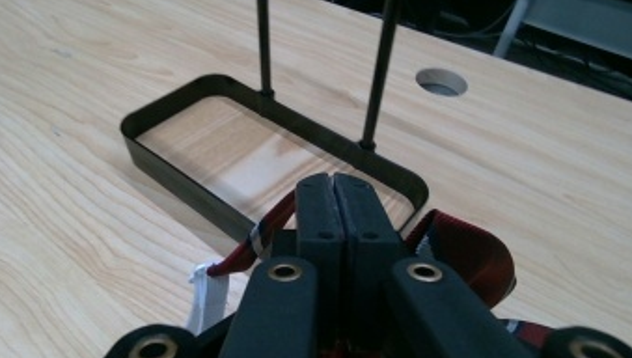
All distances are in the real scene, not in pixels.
The straight-line distance between the point at (532, 12) and the point at (457, 174) is 1427mm.
The point at (593, 38) appears at a camera distance of 1381mm.
The distance between the camera and the point at (258, 6) comes out to 256mm.
Measured from the camera, the point at (457, 174) is 308mm away.
